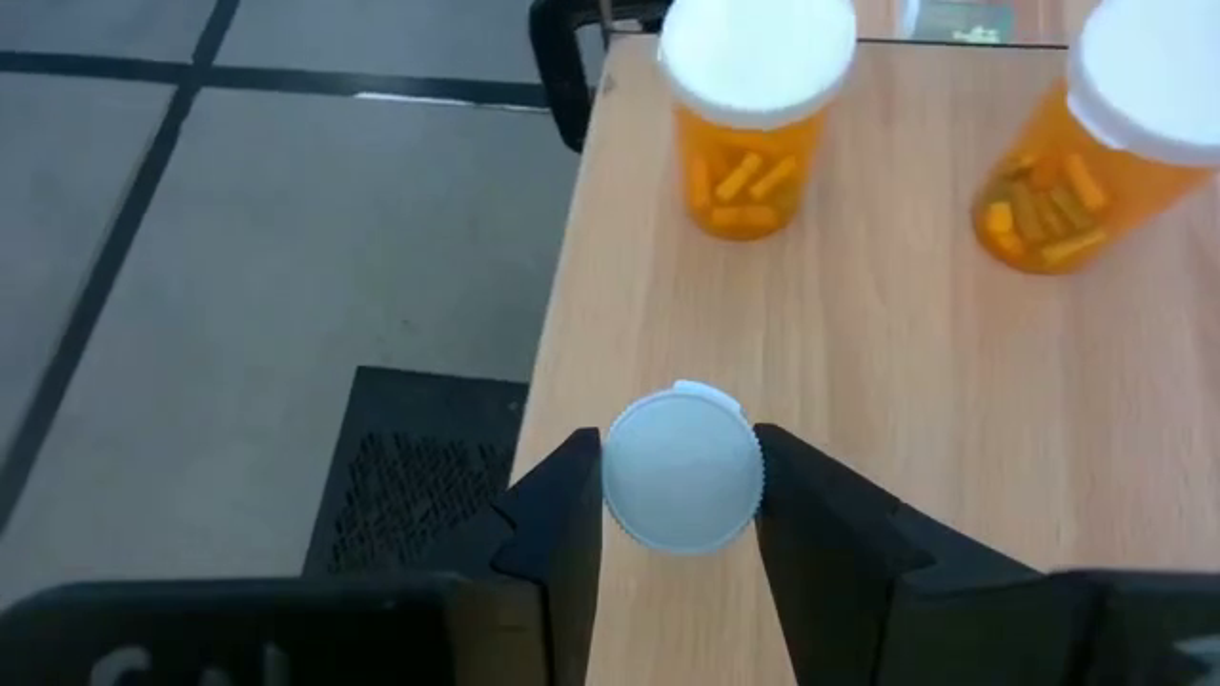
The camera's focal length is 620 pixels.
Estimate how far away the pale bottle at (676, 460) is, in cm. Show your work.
Physical size ~ 2.7 cm
Opposite edges: (644, 396), (720, 548)
Size in pixels = sqrt((720 - 644)**2 + (548 - 396)**2) = 170 px
Depth = focal length * physical size / size in pixels = 620 * 2.7 / 170 = 9.8 cm
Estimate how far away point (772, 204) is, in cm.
17.6
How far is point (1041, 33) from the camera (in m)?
0.206
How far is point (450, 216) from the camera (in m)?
1.286
